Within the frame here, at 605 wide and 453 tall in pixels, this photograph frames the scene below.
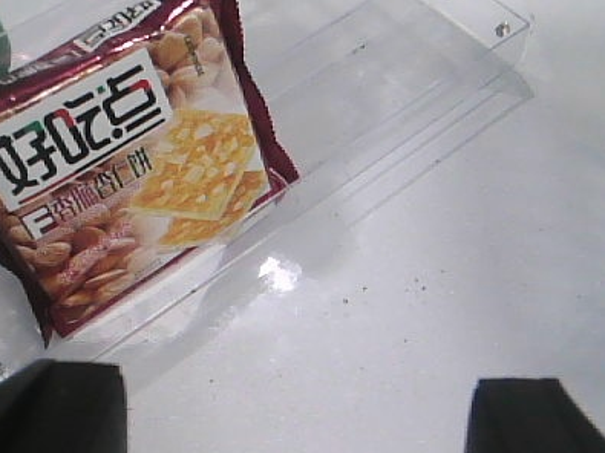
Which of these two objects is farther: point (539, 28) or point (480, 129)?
point (539, 28)

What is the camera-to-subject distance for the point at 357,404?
349mm

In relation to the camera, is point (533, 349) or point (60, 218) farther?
point (533, 349)

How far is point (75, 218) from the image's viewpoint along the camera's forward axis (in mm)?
321

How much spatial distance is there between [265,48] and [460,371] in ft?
0.79

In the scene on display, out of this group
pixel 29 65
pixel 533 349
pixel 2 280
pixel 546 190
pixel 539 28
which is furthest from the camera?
pixel 539 28

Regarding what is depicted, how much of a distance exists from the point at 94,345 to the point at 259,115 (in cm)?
13.8

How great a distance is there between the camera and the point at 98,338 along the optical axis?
1.206 ft

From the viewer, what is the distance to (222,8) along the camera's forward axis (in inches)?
12.89

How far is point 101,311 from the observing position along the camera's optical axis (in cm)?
35.2

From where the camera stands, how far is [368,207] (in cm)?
41.2

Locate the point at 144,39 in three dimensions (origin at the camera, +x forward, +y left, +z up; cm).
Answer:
(30.8, 6.4, 7.6)

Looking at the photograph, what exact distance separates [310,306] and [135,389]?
94 millimetres

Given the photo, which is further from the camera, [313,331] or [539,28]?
[539,28]

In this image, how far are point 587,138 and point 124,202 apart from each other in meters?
0.27

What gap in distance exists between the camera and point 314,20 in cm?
49.3

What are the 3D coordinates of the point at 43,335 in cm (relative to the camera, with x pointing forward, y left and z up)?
(35.1, 12.1, -5.1)

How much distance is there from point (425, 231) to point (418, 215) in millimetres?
11

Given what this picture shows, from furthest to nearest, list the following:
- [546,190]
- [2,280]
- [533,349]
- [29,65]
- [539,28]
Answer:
[539,28] > [546,190] > [2,280] > [533,349] > [29,65]

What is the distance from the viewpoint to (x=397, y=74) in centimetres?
46.6

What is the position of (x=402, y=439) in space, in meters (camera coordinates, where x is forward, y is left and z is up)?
(0.340, -0.045, -0.097)

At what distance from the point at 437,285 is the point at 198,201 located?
0.421 ft

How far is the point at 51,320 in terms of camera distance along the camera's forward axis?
343mm
